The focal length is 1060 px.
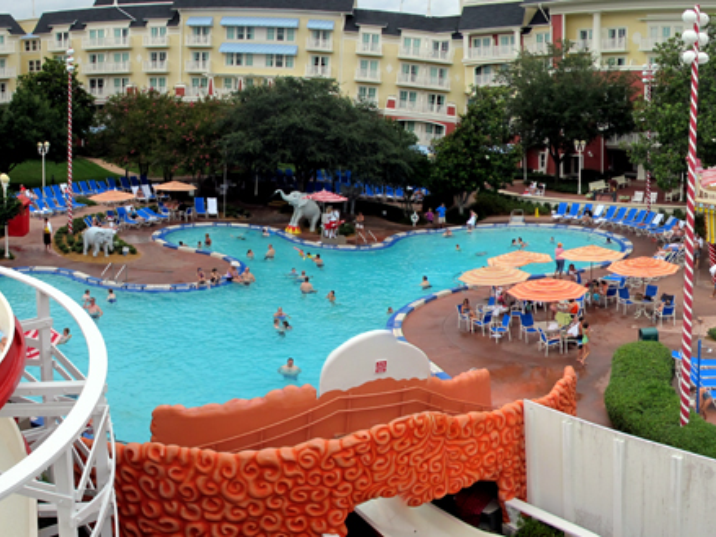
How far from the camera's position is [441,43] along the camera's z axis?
62.5 metres

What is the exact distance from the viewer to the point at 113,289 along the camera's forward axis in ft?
110

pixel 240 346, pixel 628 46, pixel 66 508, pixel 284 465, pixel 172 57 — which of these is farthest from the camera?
pixel 172 57

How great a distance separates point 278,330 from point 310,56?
38243 mm

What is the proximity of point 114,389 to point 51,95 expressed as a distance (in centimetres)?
4389

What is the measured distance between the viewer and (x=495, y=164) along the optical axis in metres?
46.2

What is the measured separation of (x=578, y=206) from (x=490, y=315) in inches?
794

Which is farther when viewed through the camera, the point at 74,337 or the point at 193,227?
the point at 193,227

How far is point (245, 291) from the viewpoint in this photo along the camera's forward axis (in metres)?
33.9

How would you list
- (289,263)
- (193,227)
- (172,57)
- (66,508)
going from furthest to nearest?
(172,57)
(193,227)
(289,263)
(66,508)

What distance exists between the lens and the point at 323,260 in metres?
39.0

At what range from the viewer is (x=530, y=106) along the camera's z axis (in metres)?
51.5

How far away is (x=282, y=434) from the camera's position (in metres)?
17.4

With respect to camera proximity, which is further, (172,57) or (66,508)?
(172,57)

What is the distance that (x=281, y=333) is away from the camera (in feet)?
96.6

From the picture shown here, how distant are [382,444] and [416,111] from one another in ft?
158

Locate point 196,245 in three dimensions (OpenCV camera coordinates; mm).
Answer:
(-6073, -864, 40975)

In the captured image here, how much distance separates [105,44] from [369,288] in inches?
1663

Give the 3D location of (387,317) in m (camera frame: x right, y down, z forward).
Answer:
(0.85, 1.40, 30.59)

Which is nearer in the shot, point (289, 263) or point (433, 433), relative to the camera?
point (433, 433)

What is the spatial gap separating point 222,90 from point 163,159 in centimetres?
1908

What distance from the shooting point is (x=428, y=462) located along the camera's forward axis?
17.0 meters

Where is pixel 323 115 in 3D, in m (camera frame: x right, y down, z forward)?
(-1.46, -6.61, 46.18)
